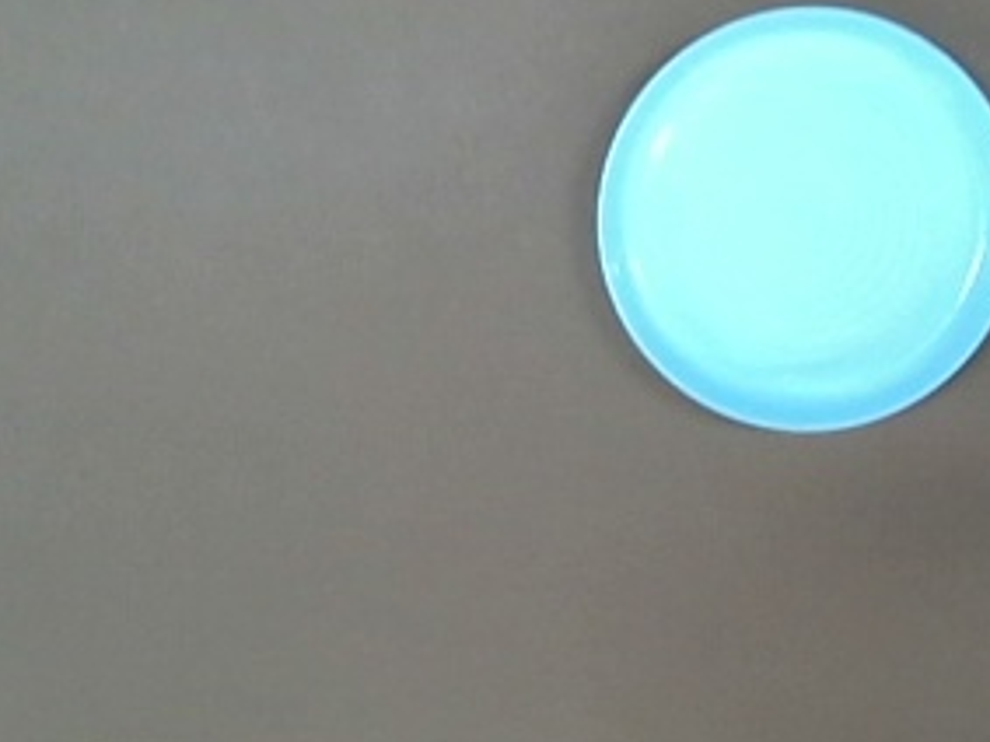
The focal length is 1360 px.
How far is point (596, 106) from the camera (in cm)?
61.8
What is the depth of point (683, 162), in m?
0.609
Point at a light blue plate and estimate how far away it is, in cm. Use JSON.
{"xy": [809, 201], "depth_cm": 60.9}
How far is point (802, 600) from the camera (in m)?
0.639
